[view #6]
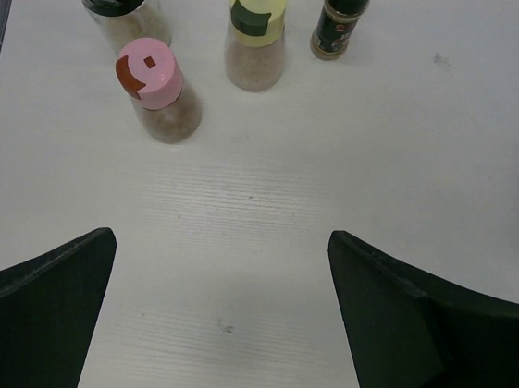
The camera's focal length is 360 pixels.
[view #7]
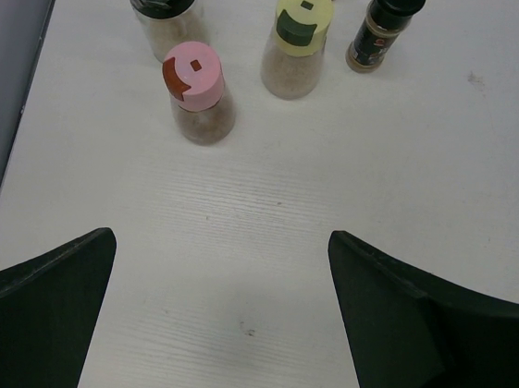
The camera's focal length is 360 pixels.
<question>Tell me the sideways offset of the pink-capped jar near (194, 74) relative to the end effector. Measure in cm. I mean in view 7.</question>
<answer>Left by 2.7 cm.</answer>
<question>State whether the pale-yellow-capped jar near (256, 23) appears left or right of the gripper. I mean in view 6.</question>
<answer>Right.</answer>
